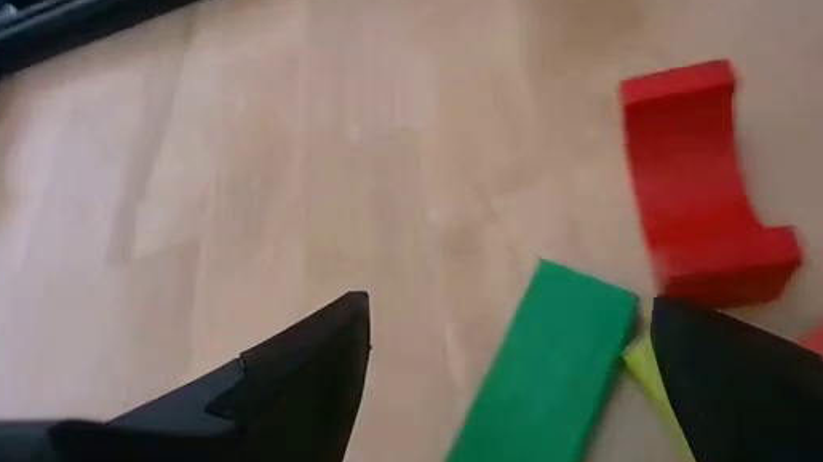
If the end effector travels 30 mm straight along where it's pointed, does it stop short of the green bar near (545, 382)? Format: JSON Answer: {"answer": false}
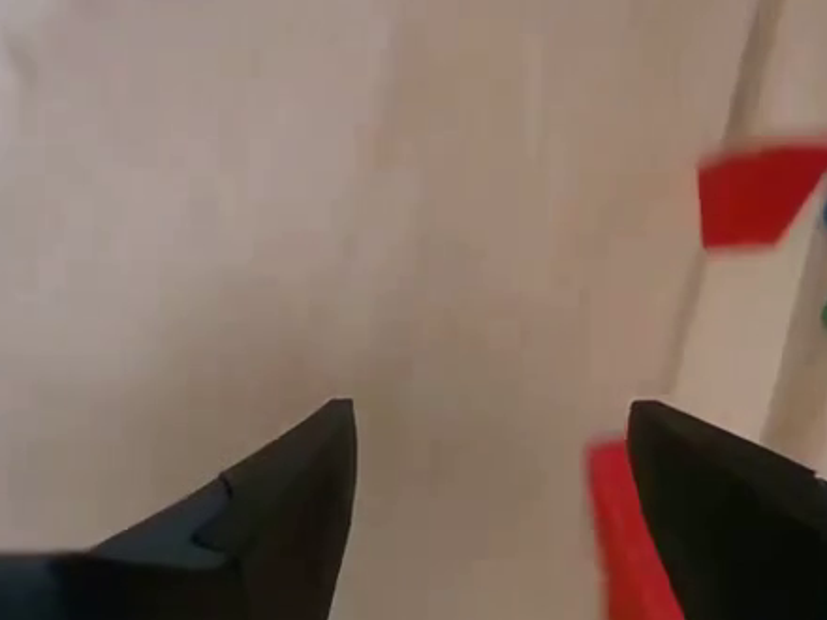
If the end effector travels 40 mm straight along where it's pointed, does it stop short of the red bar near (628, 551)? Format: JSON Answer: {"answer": true}
